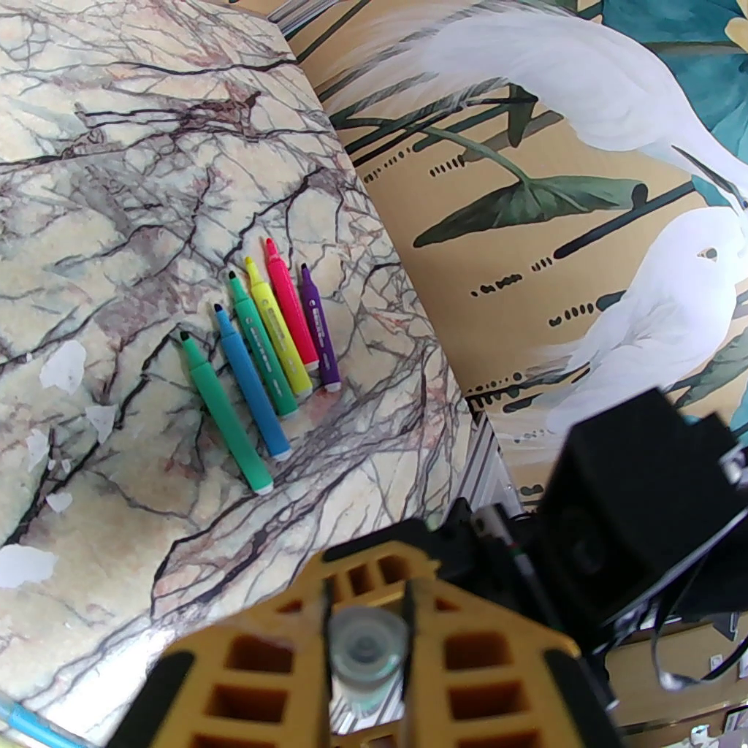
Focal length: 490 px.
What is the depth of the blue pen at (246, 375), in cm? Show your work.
True size ≈ 12.3 cm
Opposite edges: (214, 305), (284, 459)
Size in pixels = √((284 - 214)² + (459 - 305)²) = 169 px
Distance = focal length · true size / size in pixels = 490 · 12.3 / 169 = 35.7 cm
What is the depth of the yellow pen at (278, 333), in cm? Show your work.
True size ≈ 12.3 cm
Opposite edges: (246, 258), (306, 396)
Size in pixels = √((306 - 246)² + (396 - 258)²) = 150 px
Distance = focal length · true size / size in pixels = 490 · 12.3 / 150 = 40.2 cm
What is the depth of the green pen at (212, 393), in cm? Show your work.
True size ≈ 12.3 cm
Opposite edges: (180, 332), (266, 493)
Size in pixels = √((266 - 180)² + (493 - 332)²) = 183 px
Distance = focal length · true size / size in pixels = 490 · 12.3 / 183 = 32.9 cm
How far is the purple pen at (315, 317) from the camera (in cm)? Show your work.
True size ≈ 12.2 cm
Opposite edges: (302, 265), (334, 391)
Size in pixels = √((334 - 302)² + (391 - 265)²) = 130 px
Distance = focal length · true size / size in pixels = 490 · 12.2 / 130 = 46.0 cm
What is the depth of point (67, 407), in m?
0.227
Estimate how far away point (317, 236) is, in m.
0.505
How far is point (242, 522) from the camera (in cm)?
30.7
